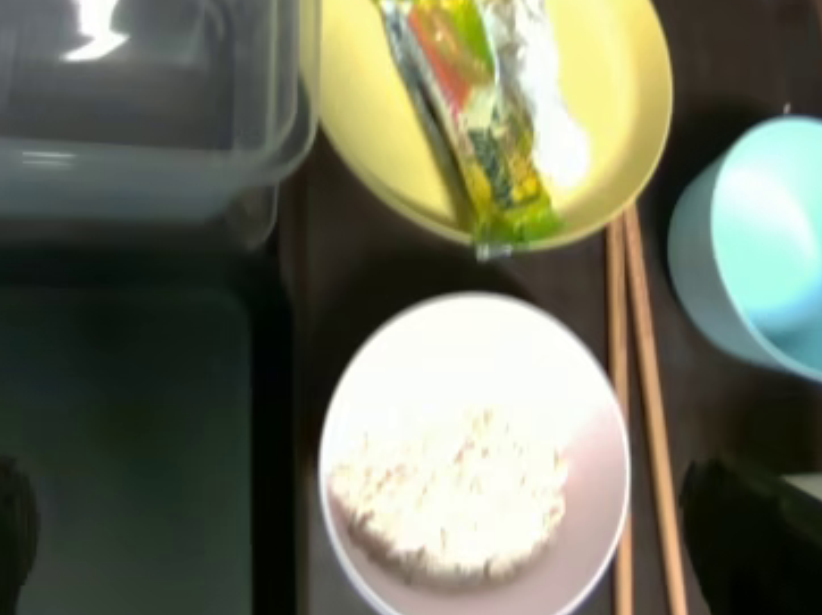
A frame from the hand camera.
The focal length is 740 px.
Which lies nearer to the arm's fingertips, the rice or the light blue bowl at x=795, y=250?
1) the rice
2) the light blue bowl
1
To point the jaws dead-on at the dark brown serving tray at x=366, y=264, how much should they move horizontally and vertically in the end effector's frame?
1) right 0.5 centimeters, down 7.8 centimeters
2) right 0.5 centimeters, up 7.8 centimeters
1
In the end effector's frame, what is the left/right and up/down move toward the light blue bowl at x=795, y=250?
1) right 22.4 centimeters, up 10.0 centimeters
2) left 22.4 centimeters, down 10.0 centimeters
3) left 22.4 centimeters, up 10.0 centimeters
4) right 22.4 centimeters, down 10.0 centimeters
4
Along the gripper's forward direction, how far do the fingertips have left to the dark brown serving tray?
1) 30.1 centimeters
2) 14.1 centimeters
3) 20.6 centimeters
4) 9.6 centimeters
3
